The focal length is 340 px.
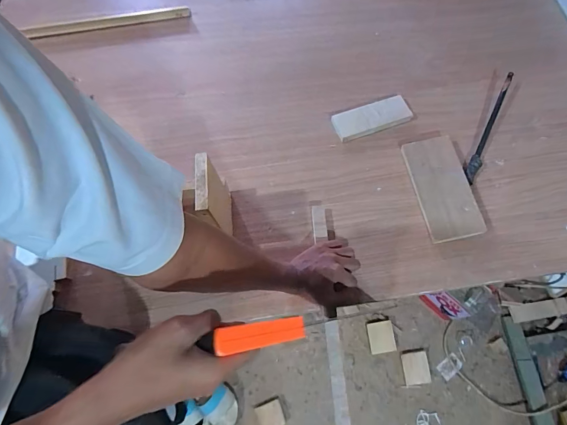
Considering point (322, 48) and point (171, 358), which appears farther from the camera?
point (322, 48)

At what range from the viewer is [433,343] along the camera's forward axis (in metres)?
1.210

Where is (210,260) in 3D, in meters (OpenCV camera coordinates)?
(-0.073, 0.049, 0.361)

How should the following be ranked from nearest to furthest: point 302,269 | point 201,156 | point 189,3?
point 201,156, point 302,269, point 189,3

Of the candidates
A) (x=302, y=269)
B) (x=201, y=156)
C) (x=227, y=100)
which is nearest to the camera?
(x=201, y=156)

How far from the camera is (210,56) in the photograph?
796 mm

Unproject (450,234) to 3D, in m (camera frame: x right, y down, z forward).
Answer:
(0.304, 0.040, 0.597)

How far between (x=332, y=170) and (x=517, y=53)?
557 millimetres

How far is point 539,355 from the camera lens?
3.731ft

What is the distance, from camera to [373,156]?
683 millimetres

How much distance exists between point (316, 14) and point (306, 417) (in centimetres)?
121.6

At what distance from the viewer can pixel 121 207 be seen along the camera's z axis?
0.246 metres

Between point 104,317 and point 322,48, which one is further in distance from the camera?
point 322,48

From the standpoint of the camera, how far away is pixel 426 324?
1232mm

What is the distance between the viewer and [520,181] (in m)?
0.638

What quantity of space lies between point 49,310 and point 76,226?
305mm

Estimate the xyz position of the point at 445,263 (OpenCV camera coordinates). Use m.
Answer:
(0.293, 0.093, 0.594)

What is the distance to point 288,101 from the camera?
2.451 ft

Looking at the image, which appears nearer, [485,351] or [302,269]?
[302,269]

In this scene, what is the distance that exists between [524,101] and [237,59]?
64.7 cm

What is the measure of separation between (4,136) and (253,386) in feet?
4.026

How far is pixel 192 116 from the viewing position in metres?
0.742

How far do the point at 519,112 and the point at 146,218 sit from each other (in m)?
0.786
